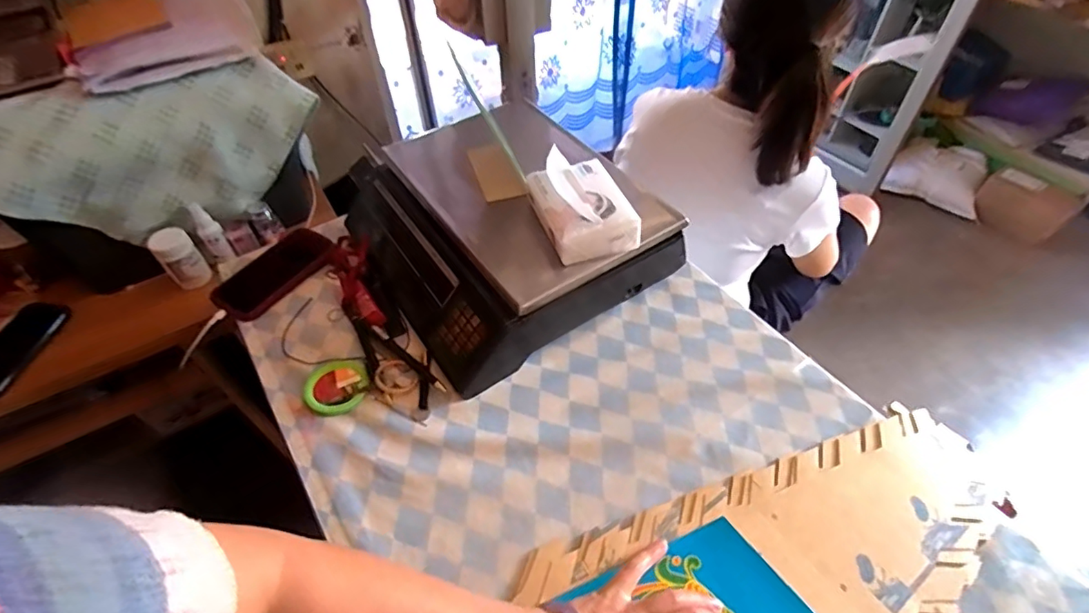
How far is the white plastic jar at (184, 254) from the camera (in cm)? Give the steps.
Endpoints: (159, 230), (202, 286)
Real span ≈ 11.3 cm
Span in the image = sqrt((202 - 159)^2 + (286 - 230)^2) = 71 px
Focal length ≈ 530 px
Distance = focal length * real span / span in the image = 530 * 11.3 / 71 = 84.4 cm
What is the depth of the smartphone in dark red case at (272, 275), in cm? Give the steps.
Endpoints: (226, 313), (325, 236)
Real span ≈ 16.6 cm
Span in the image = sqrt((325 - 226)^2 + (313 - 236)^2) = 125 px
Distance = focal length * real span / span in the image = 530 * 16.6 / 125 = 70.4 cm
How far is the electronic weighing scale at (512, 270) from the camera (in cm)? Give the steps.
Endpoints: (437, 367), (682, 215)
Real span ≈ 36.6 cm
Span in the image = sqrt((682 - 437)^2 + (367 - 215)^2) = 288 px
Distance = focal length * real span / span in the image = 530 * 36.6 / 288 = 67.4 cm
